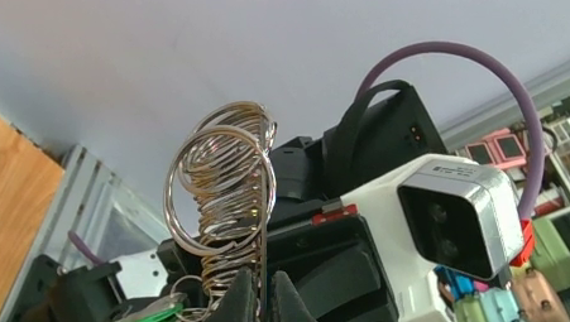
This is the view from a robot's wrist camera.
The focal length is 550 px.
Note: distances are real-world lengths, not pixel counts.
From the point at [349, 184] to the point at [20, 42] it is 23.0 inches.
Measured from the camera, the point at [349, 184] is 11.9 inches away.
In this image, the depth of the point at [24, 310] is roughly 23.3 inches.
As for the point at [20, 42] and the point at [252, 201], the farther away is the point at [20, 42].
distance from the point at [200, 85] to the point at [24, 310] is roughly 14.4 inches
